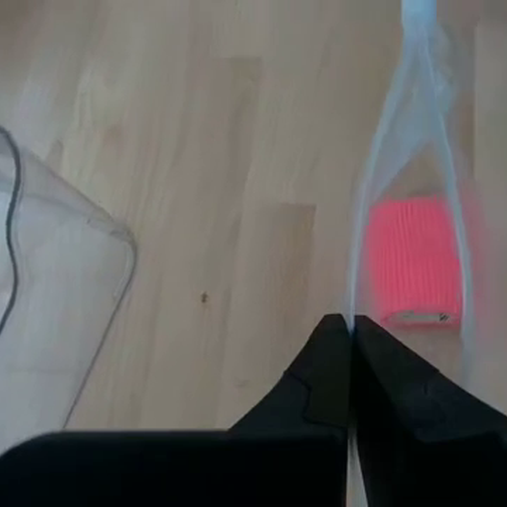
check: width of the pink roll at (416, 261) < 2 centimetres? Answer: no
What's the span of the pink roll at (416, 261) along its longest direction? [centimetres] Answer: 7.1
